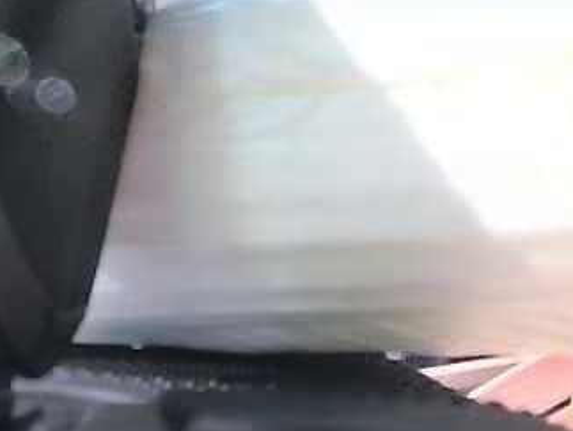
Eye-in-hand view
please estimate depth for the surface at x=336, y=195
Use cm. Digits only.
7.9
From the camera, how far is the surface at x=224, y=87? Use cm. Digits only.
7.9
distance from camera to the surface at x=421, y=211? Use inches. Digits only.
3.1
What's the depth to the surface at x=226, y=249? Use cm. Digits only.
8.0
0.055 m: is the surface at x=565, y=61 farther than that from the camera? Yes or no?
yes
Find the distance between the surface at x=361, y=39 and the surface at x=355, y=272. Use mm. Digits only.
35
